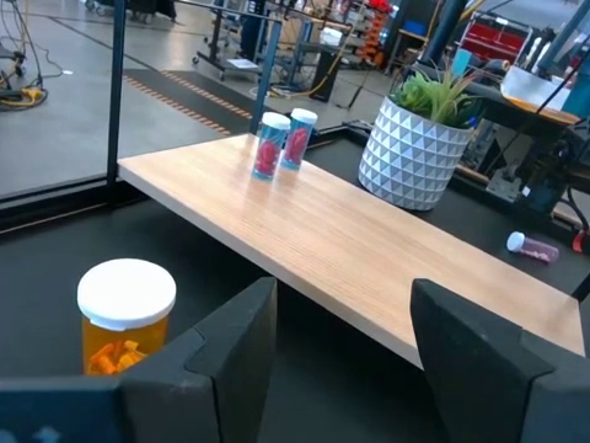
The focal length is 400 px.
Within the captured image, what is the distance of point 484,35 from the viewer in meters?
2.777

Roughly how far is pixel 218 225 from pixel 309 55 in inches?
91.10

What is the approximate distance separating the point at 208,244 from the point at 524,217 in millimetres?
570

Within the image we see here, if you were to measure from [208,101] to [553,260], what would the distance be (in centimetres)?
226.4

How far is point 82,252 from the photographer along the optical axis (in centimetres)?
33.6

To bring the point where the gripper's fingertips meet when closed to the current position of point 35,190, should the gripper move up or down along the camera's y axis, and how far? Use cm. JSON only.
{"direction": "up", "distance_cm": 4.8}

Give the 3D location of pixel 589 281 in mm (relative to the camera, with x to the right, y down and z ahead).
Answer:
(306, 62, 399)

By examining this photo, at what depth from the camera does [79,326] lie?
276 millimetres

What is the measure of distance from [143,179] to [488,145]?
0.680m

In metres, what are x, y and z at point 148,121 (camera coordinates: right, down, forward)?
(-0.749, -0.511, 2.059)

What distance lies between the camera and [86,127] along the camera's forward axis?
1945 millimetres

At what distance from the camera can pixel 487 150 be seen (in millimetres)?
775

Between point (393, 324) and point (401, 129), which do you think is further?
point (401, 129)

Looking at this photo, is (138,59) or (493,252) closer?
(493,252)

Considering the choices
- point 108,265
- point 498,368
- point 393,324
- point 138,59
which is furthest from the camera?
point 138,59

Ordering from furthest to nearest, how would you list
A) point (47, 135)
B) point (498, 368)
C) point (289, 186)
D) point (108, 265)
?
point (47, 135) > point (289, 186) > point (108, 265) > point (498, 368)

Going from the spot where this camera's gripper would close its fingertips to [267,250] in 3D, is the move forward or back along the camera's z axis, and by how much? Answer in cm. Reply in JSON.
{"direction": "forward", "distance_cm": 20.2}

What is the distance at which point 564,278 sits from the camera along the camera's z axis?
53.5cm

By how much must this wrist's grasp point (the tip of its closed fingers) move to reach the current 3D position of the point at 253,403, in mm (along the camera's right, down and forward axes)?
(-22, 16, -29)

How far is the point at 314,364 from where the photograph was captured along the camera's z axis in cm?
30.2

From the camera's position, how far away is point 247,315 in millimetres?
80

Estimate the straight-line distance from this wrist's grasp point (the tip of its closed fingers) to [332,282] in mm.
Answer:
193

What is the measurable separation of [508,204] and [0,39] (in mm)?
2840

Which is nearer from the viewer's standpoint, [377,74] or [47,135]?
[47,135]

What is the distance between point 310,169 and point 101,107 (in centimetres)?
207.9

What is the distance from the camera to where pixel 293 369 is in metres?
0.295

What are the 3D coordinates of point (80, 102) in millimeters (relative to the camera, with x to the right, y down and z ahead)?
(-1135, -628, 2142)
